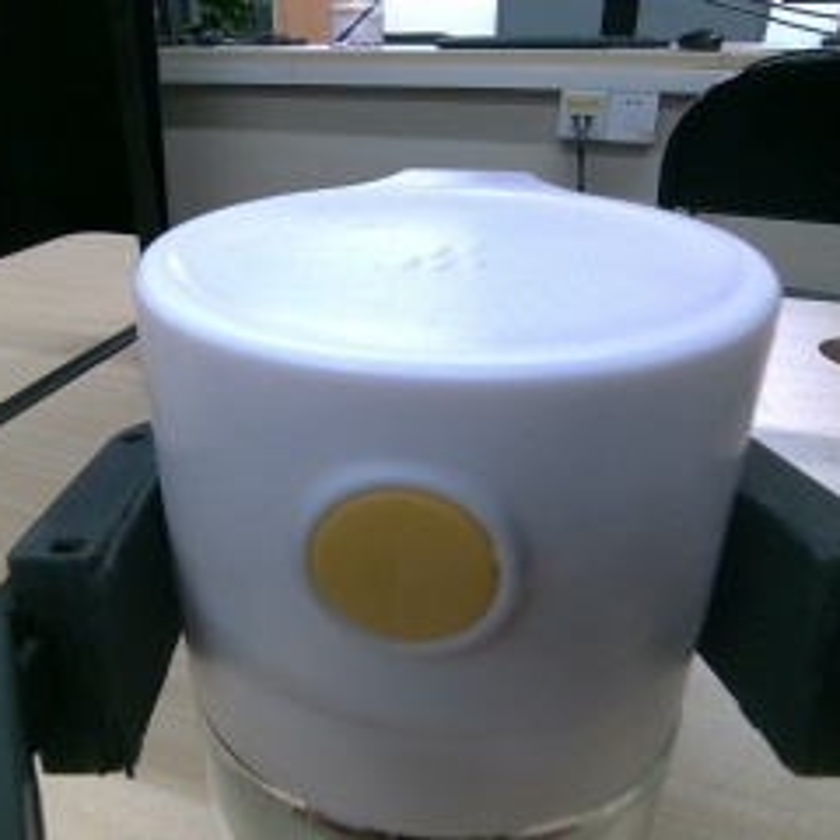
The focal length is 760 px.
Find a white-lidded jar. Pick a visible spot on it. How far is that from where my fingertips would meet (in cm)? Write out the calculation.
Where the fingertips would meet: pixel (418, 462), depth ≈ 11.2 cm
White-lidded jar: pixel (400, 568), depth ≈ 5.9 cm
Forward = object depth − fingertip depth = 5.9 − 11.2 = -5.3 cm
Right of the fingertips ≈ -0.6 cm
Down from the fingertips ≈ 0.5 cm
Straight-line distance = √(forward² + right² + down²) = √((-5.3)² + (-0.6)² + 0.5²) = 5.4 cm
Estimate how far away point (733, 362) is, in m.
0.06
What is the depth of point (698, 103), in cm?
75.7
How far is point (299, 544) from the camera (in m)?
0.06
